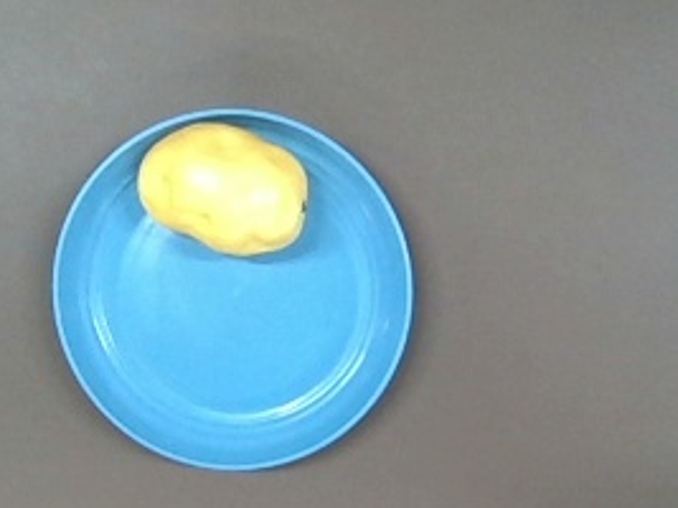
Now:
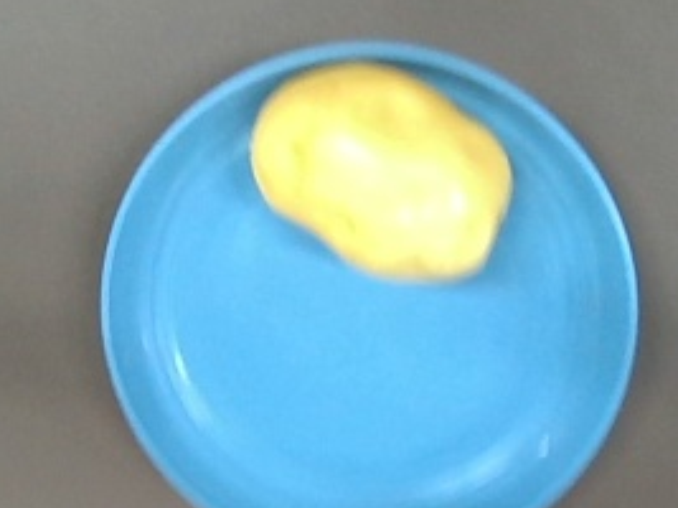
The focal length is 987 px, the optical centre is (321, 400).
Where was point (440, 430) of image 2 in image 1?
[302, 363]
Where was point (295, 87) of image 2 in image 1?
[160, 143]
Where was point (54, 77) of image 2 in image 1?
[2, 174]
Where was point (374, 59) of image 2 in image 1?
[207, 118]
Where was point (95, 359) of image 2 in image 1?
[56, 363]
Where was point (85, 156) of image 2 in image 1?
[30, 222]
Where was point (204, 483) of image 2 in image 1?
[146, 432]
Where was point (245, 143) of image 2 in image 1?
[135, 190]
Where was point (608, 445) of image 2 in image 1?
[419, 354]
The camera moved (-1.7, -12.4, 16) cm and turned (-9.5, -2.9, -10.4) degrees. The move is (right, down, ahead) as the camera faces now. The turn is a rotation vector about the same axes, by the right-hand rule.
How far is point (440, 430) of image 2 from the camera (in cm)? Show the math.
Same point in image 1: (302, 363)
Lens distortion: small
Corrected for the turn = (302, 363) rotated by (9.5, 2.9, 10.4) degrees = (374, 199)
Shift in y = 199 - 430 = -231 px
Pixels from centre = 199 - 400 = -201 px
Depth = (focal length * move down - pixels from centre * move ahead) / shift = (987 * (-12.4) - (-201) * 16) / (-231) = (-12238.8 - (-3216)) / (-231) = -9022.8 / (-231) = 39.1 cm
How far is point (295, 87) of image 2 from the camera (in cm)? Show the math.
Same point in image 1: (160, 143)
Lens distortion: small
Corrected for the turn = (160, 143) rotated by (9.5, 2.9, 10.4) degrees = (269, -61)
Shift in y = -61 - 87 = -148 px
Pixels from centre = -61 - 400 = -461 px
Depth = (focal length * move down - pixels from centre * move ahead) / shift = (987 * (-12.4) - (-461) * 16) / (-148) = (-12238.8 - (-7376)) / (-148) = -4862.8 / (-148) = 32.9 cm
